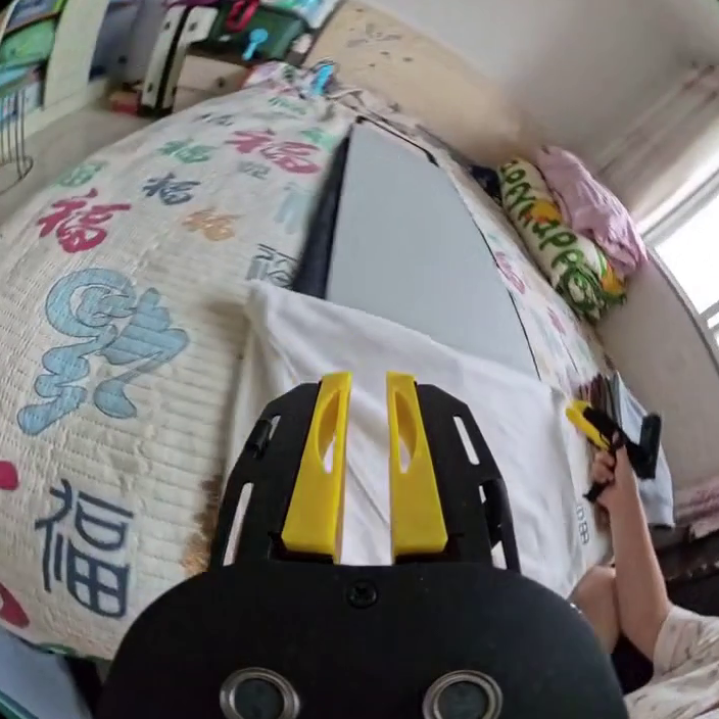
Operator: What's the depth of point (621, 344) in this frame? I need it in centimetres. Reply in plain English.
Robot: Seen from the camera, point (621, 344) lies at a depth of 193.2 centimetres.
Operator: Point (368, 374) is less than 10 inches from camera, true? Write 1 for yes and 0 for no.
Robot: 0
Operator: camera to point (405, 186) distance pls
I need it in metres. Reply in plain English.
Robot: Point (405, 186) sits 1.165 metres from the camera.
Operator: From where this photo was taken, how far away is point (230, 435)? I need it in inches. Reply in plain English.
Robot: Looking through the camera, point (230, 435) is about 14.5 inches away.
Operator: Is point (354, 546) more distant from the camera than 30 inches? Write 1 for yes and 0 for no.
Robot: 0
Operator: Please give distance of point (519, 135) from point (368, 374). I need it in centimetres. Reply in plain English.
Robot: The actual distance between point (519, 135) and point (368, 374) is close to 382.7 centimetres.
